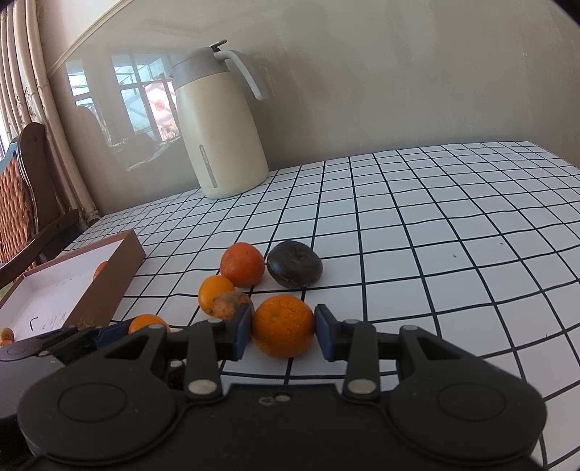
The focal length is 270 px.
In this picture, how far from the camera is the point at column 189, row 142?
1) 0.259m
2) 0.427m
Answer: 2) 0.427m
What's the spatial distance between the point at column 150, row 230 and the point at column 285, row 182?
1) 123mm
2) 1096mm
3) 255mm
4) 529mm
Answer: 3) 255mm
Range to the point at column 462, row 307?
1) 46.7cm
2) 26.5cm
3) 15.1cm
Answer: 3) 15.1cm
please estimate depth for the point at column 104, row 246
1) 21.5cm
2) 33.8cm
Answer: 2) 33.8cm
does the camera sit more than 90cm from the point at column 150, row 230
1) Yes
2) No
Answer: 2) No
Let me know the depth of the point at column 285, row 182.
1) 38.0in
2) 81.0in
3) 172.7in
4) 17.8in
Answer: 4) 17.8in
